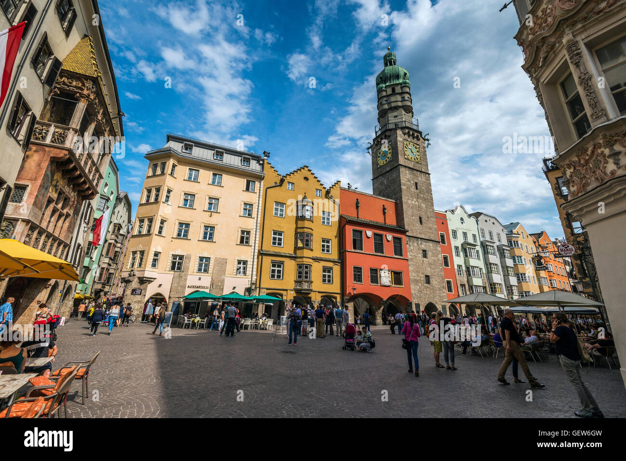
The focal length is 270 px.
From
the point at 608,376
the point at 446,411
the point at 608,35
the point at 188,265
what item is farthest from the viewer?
the point at 188,265

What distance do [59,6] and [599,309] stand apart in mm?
34283

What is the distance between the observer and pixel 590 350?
412 inches

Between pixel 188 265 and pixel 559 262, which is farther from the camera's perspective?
pixel 559 262

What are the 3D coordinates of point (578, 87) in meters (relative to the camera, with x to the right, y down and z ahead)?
(6.71, -3.62, 6.79)

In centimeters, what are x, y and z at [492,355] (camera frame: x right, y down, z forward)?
(853, 593, 1273)

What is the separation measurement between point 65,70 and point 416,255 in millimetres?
35858

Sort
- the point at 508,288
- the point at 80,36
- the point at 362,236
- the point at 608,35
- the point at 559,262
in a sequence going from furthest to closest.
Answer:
1. the point at 559,262
2. the point at 508,288
3. the point at 362,236
4. the point at 80,36
5. the point at 608,35

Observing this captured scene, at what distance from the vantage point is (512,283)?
4669cm

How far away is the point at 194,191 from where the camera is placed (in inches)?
1118

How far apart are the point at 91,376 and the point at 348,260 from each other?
25.7 meters

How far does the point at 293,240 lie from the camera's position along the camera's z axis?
98.4 feet

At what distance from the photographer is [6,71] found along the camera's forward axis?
760 cm

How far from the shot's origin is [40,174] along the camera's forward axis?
12156mm

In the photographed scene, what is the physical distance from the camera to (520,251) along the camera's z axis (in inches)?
1970

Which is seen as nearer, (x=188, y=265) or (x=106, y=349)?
(x=106, y=349)

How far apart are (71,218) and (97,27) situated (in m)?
11.1

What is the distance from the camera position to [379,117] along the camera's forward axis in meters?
46.0

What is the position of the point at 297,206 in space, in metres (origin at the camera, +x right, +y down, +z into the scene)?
(-1.83, -2.81, 31.38)

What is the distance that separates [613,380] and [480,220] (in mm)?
45467

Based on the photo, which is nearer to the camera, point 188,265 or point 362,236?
point 188,265

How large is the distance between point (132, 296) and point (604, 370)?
1164 inches

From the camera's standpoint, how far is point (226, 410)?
484cm
